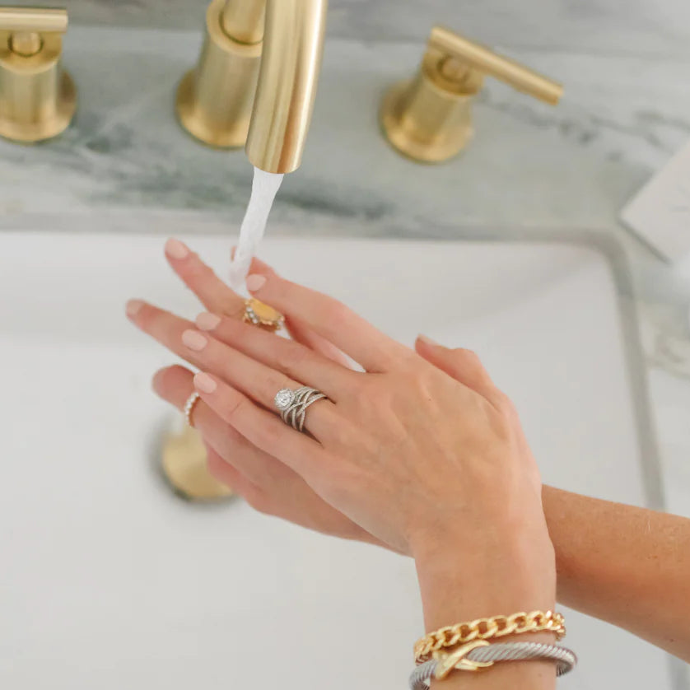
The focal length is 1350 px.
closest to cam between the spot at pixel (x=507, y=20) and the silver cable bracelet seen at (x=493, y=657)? The silver cable bracelet seen at (x=493, y=657)
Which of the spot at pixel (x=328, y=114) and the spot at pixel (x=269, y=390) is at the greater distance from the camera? The spot at pixel (x=328, y=114)
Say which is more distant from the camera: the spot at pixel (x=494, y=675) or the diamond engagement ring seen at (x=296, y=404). The diamond engagement ring seen at (x=296, y=404)
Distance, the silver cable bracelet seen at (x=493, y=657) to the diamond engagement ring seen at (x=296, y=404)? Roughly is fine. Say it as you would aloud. Fourteen centimetres
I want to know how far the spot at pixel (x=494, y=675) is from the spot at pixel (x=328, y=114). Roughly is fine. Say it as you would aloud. Thirty-one centimetres
